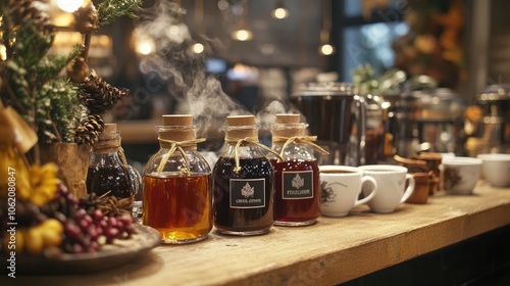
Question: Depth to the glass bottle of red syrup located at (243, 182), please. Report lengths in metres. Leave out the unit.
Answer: 1.33

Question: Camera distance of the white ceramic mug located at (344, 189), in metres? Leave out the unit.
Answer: 1.49

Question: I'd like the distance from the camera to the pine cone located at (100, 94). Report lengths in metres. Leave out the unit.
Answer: 1.33

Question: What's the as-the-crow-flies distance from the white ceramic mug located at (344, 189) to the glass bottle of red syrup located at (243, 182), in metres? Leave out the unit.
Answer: 0.23

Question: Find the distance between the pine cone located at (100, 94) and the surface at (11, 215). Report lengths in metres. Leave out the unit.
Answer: 0.28

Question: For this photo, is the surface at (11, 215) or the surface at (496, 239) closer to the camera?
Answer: surface at (11, 215)

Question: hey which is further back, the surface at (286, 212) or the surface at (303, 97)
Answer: surface at (303, 97)

